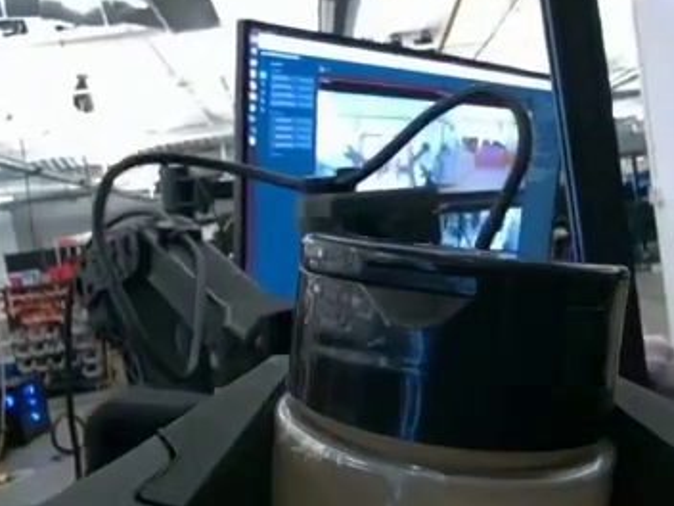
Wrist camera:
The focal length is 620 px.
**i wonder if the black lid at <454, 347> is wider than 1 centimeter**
Yep.

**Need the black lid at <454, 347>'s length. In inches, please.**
Maybe 1.6 inches.

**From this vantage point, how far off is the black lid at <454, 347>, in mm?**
Roughly 72 millimeters.

